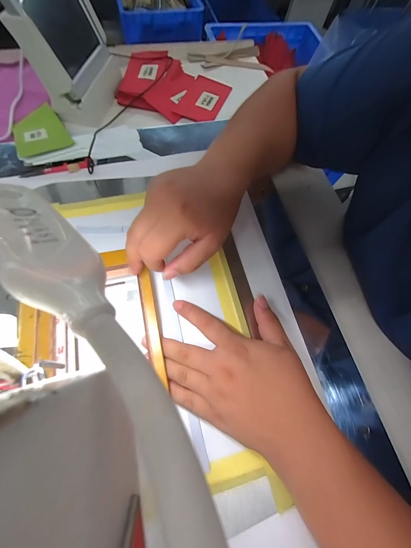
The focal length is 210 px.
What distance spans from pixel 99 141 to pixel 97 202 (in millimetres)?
121

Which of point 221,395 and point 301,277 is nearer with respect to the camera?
point 221,395

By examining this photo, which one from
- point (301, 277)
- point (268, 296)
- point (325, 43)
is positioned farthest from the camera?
point (325, 43)

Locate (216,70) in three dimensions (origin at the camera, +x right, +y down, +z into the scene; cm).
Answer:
(2.4, -47.1, 48.8)

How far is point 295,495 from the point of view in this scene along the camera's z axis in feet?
0.57

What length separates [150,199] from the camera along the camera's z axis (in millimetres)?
188

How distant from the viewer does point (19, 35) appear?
10.79 inches

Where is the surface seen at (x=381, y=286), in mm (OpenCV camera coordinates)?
(211, 16, 266)

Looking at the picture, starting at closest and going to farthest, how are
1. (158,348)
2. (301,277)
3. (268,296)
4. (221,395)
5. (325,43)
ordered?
(221,395)
(158,348)
(268,296)
(301,277)
(325,43)

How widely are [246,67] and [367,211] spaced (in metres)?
0.49

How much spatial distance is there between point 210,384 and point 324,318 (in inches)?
10.19

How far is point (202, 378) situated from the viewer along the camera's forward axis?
212 mm

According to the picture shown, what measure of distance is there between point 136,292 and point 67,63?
46.2 centimetres

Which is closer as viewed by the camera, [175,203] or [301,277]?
[175,203]

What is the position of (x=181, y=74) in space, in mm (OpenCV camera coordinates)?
(-54, -428, 450)

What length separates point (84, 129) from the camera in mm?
389

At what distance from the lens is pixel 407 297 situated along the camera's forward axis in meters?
0.24

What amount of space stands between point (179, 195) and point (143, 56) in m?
0.49

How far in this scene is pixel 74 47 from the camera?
0.37m

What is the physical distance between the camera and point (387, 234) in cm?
23.8

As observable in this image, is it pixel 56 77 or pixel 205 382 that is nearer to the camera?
pixel 205 382

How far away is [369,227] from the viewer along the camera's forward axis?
0.26 meters

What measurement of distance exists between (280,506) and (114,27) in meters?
1.88
